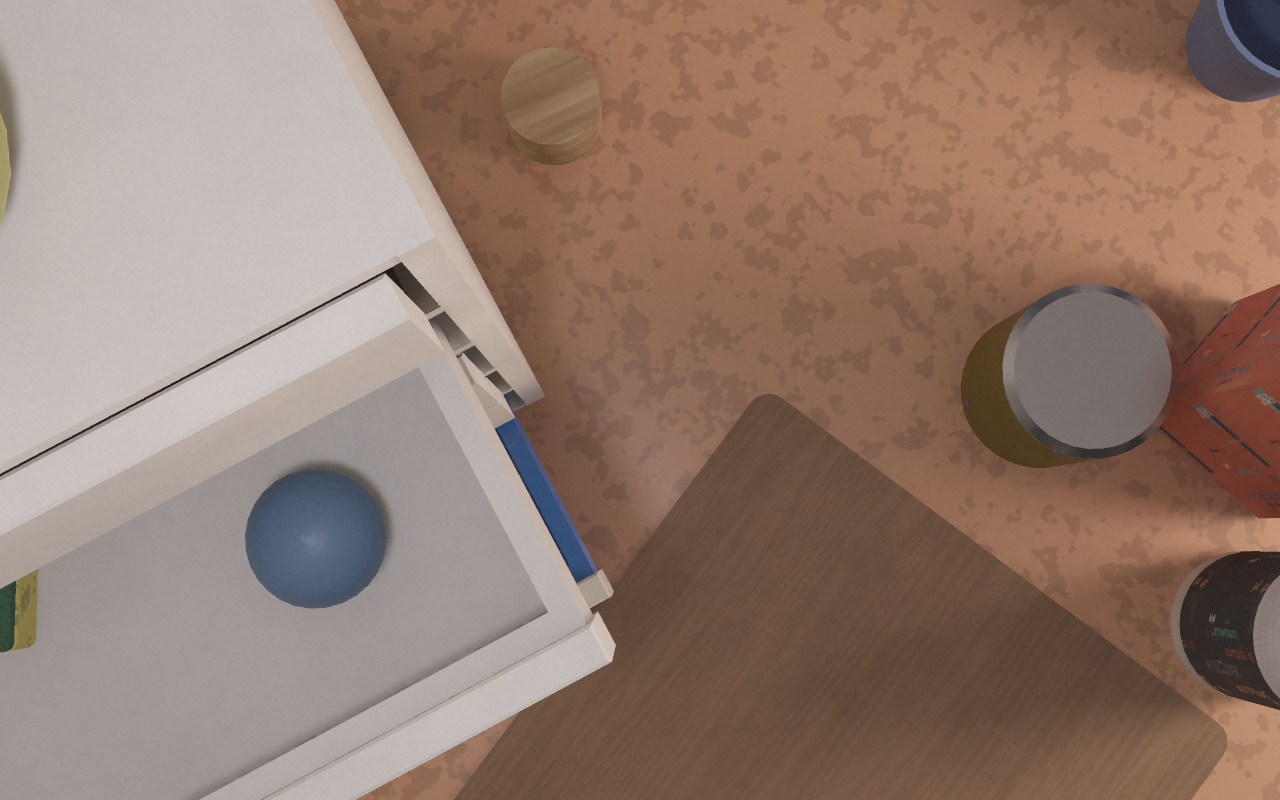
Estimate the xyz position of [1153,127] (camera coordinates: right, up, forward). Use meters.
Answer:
(0.248, 0.132, 0.888)

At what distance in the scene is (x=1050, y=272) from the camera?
34.76 inches

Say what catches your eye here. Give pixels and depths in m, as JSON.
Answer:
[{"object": "cylinder", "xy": [552, 106], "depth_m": 0.842}, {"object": "ball", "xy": [315, 538], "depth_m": 0.542}]

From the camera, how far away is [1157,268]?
2.897 feet

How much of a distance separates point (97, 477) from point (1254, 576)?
1.749 ft

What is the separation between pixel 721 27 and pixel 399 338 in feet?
1.616

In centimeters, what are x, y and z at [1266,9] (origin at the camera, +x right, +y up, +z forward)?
(30.3, 18.9, 88.8)

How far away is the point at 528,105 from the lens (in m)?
0.842

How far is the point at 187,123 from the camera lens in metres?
0.411

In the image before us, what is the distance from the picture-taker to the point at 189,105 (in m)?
0.411

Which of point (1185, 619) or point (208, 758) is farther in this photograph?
point (1185, 619)

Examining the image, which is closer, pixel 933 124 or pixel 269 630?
pixel 269 630

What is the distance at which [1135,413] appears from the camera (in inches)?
30.22

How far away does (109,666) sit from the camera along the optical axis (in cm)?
58.2

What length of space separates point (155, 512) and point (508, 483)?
0.133 metres

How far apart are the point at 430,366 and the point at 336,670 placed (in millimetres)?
116

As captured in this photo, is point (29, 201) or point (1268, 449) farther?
point (1268, 449)

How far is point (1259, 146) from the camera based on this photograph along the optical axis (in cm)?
88.7
